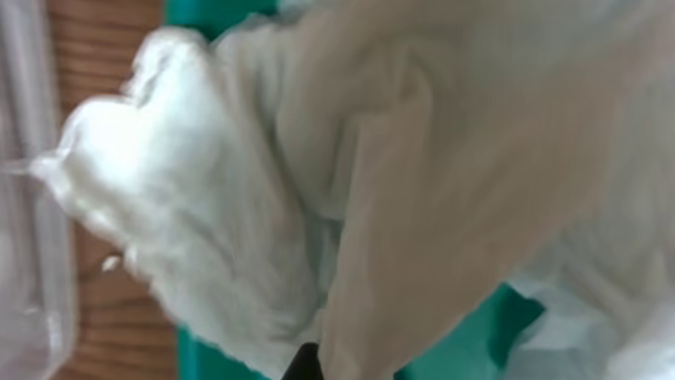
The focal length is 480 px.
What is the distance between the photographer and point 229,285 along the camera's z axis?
0.396ft

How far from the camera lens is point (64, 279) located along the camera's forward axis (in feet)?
0.47

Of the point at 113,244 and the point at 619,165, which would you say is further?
the point at 113,244

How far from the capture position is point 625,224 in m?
0.10

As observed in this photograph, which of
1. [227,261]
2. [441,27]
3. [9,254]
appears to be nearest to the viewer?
[441,27]

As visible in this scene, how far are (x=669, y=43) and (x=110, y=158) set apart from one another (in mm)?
125

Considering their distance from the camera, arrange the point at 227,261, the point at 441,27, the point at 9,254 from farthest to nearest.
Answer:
the point at 9,254 → the point at 227,261 → the point at 441,27

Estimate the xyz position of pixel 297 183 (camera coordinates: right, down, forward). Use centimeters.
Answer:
(-1.0, -0.2, 11.4)

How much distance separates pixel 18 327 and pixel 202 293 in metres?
0.08

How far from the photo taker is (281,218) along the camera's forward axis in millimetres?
114

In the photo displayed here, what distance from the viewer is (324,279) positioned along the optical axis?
0.388 ft

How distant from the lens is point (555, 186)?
0.10m

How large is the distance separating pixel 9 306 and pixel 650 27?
0.19 meters

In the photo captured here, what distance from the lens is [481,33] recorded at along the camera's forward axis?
0.322 ft

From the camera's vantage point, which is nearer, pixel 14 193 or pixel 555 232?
pixel 555 232

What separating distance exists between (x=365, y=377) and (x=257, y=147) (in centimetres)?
5.6

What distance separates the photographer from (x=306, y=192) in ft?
0.38

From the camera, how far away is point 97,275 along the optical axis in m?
0.14

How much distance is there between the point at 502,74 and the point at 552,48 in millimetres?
10

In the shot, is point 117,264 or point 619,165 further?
point 117,264

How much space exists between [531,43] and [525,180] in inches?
1.11

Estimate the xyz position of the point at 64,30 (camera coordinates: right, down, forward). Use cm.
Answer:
(-6.9, -4.0, 12.0)

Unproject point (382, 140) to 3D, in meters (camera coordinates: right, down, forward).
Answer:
(0.010, -0.011, 0.106)
